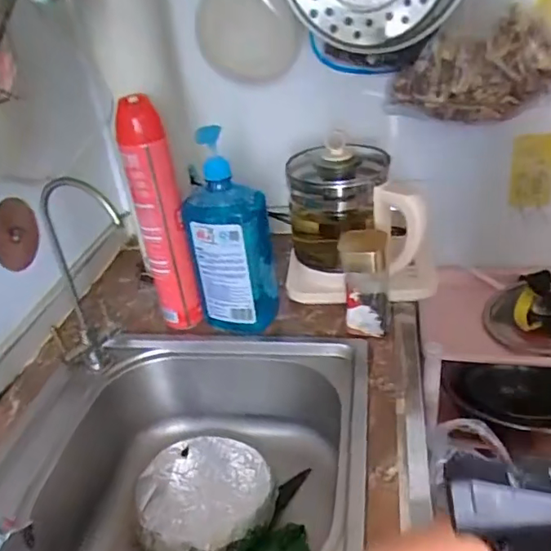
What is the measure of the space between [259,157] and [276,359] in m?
0.75

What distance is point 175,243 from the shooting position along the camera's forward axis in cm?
73.8

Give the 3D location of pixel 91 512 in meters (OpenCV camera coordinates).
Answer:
(-0.273, 0.351, 0.799)

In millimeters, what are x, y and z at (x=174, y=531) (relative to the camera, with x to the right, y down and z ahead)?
(-122, 307, 648)

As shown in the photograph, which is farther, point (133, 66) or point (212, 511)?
point (133, 66)

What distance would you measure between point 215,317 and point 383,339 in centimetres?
24.4

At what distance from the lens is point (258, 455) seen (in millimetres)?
755

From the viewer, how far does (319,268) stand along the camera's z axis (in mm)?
813

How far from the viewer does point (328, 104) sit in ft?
3.64

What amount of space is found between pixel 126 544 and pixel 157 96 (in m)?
0.67

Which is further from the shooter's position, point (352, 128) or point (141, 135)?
point (352, 128)

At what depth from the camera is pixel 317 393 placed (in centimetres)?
74.5

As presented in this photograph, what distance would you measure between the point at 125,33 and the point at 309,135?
1.751 feet

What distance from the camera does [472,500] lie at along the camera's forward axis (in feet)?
0.89

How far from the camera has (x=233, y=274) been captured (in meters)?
0.73

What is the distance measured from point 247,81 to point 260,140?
0.24 meters

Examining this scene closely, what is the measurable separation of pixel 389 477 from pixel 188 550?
258mm

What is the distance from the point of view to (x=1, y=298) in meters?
0.78

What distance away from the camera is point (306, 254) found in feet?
2.66

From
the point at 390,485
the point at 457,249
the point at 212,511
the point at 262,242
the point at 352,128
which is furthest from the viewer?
the point at 352,128

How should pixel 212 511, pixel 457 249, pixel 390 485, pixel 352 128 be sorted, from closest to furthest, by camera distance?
1. pixel 390 485
2. pixel 212 511
3. pixel 457 249
4. pixel 352 128

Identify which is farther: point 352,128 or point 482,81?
point 352,128

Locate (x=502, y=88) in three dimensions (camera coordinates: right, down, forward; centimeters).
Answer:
(30.1, -24.8, 71.1)
